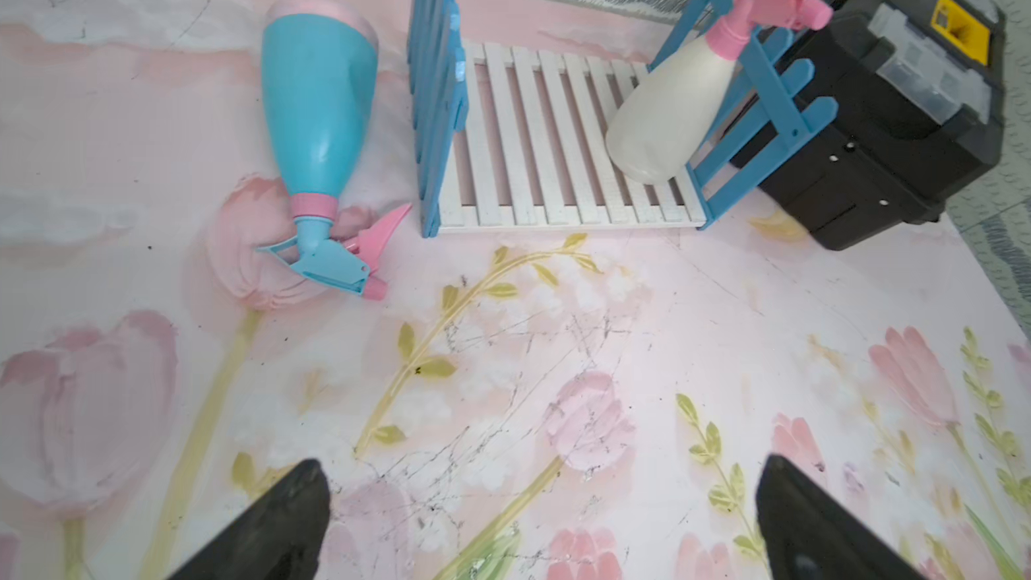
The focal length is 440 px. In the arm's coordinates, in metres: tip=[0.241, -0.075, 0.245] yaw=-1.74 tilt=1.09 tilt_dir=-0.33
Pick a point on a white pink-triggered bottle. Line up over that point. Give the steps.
White pink-triggered bottle: pixel (663, 121)
Spot straight below the gripper: (434, 526)
Offset right in the picture ≈ 0.151 m
Offset up in the picture ≈ 0.282 m
Picture right, in the arm's axes = (cos(yaw), sin(yaw)) = (cos(-1.74), sin(-1.74)) = (-0.168, -0.986)
Picture up, in the arm's axes = (-sin(yaw), cos(yaw)) = (0.986, -0.168)
Move = offset right * picture right + offset up * picture up = 0.151 * (-0.168, -0.986) + 0.282 * (0.986, -0.168) = (0.253, -0.196) m
Target = tip + move = (0.241, -0.075) + (0.253, -0.196) = (0.494, -0.271) m
Distance to move = sqrt(0.253^2 + (-0.196)^2) = 0.320 m
Lined up to begin with (within 0.02 m)? 0.320 >= 0.02, so no
